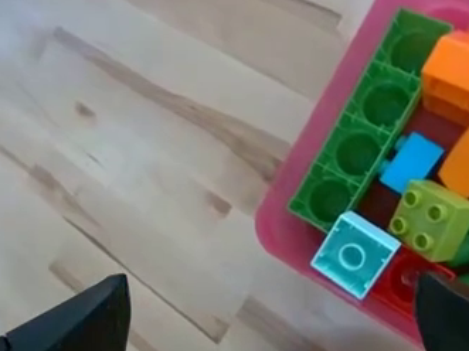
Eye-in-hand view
Side to side, the width of the light blue block near (x=357, y=249) is about 3 cm.
In camera coordinates, the light blue block near (x=357, y=249) has a depth of 23 cm.
